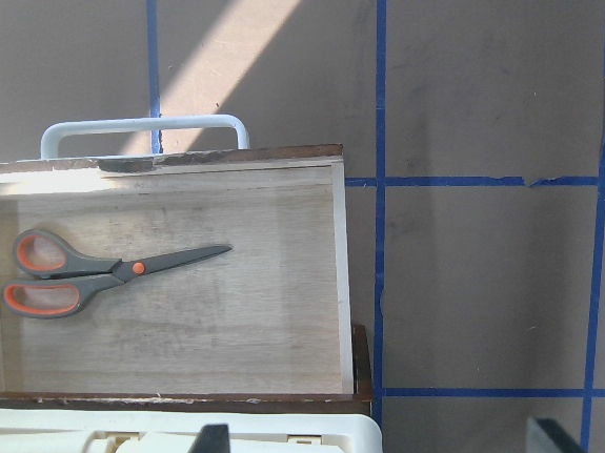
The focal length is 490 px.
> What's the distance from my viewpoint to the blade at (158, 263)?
around 421 mm
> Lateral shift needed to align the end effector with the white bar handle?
238 mm left
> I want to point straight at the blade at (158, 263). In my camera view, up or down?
up
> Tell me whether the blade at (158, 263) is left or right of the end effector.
left
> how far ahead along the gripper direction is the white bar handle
around 239 mm
